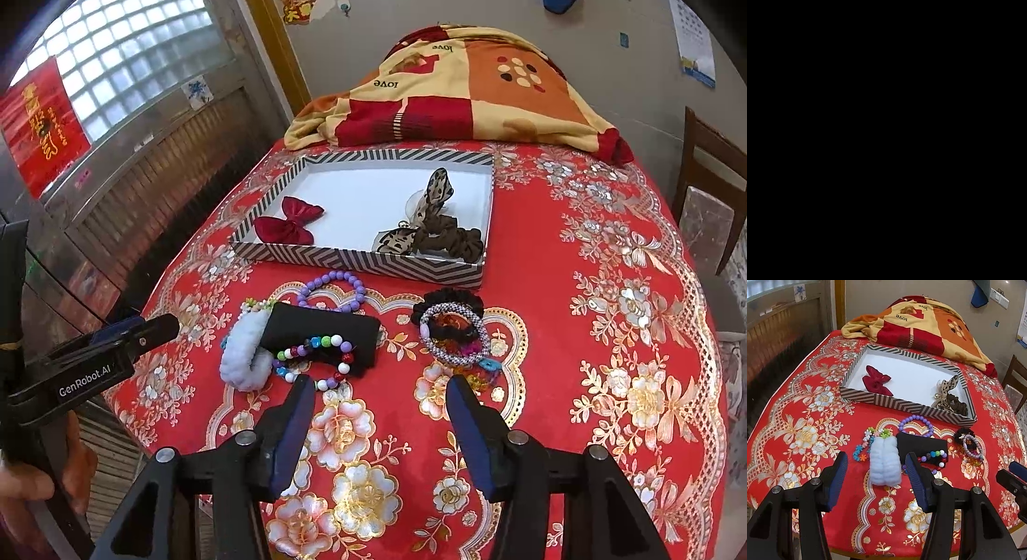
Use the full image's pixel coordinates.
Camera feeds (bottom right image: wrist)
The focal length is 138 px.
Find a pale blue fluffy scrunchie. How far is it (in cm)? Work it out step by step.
Pixel: (884, 462)
Endpoints: (869, 461), (900, 461)
Apparent size = 900 − 869 = 31 px
Real size ≈ 4.6 cm
Distance = focal length × real size / apparent size = 138 × 4.6 / 31 = 20.5 cm
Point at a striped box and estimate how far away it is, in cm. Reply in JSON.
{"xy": [900, 404], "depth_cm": 28.0}
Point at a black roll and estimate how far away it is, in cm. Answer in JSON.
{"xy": [922, 447], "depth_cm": 22.6}
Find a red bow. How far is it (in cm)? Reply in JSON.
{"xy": [876, 383], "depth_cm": 30.6}
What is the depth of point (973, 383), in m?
0.408
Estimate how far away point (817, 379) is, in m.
0.344
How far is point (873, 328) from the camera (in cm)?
46.6
